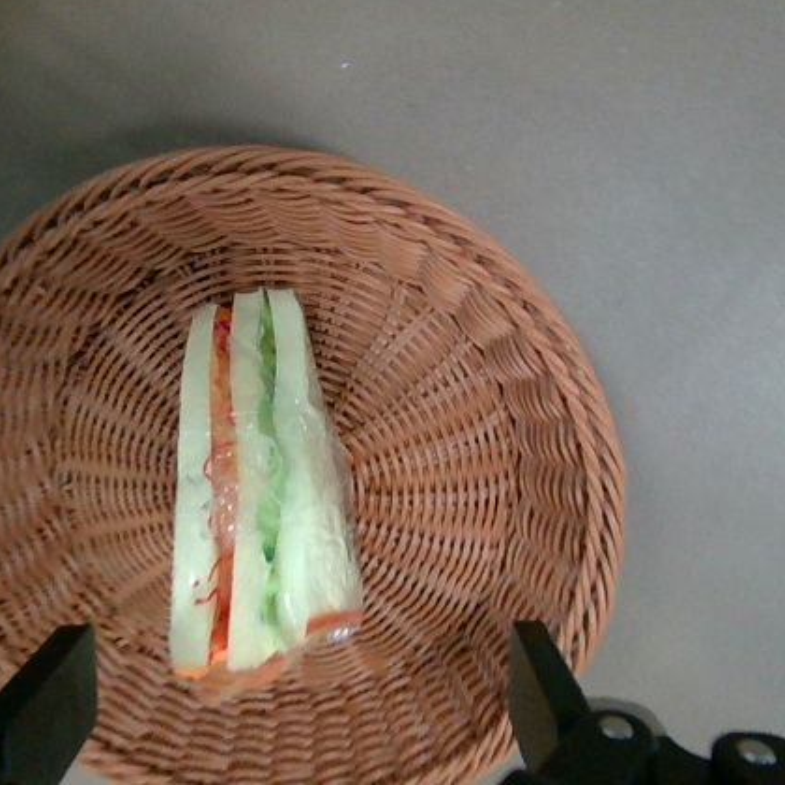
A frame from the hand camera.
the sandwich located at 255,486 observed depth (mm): 248
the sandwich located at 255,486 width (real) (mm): 60
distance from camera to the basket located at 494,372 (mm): 314
